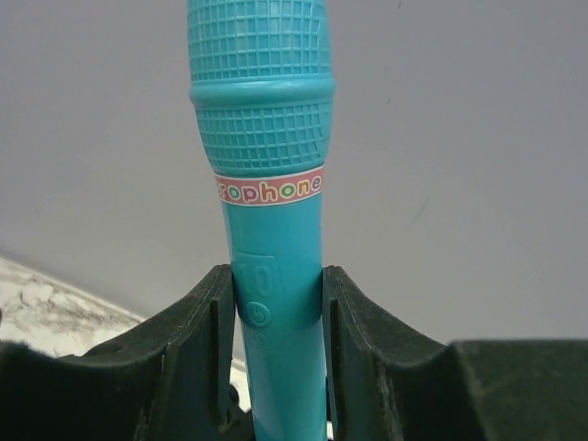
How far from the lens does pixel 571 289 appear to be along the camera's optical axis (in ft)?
1.067

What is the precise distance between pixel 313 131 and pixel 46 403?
0.295 ft

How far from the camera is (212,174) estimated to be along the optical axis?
0.384m

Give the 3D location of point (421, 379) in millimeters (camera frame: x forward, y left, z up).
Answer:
(41, -14, -17)

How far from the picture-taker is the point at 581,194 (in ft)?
0.927

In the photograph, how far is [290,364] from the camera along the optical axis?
5.42 inches

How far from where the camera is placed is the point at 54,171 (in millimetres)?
457

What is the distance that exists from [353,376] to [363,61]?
265mm

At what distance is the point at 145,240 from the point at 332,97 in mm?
412

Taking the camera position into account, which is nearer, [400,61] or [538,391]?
[538,391]

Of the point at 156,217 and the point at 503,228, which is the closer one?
the point at 503,228

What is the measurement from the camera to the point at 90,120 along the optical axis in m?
0.396

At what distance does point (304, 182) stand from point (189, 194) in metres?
0.313

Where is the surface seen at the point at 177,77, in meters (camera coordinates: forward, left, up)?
(0.339, 0.102, 0.125)

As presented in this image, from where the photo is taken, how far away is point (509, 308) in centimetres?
35.6

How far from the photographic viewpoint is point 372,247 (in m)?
0.370

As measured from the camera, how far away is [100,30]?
337 millimetres

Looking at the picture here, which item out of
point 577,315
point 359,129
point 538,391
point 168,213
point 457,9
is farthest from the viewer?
point 168,213

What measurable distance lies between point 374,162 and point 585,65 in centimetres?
15.2

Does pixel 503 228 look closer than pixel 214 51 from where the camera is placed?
No

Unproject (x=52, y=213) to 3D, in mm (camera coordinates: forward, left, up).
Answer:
(502, 314, 10)

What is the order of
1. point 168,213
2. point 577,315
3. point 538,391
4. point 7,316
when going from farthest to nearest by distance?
point 7,316 → point 168,213 → point 577,315 → point 538,391
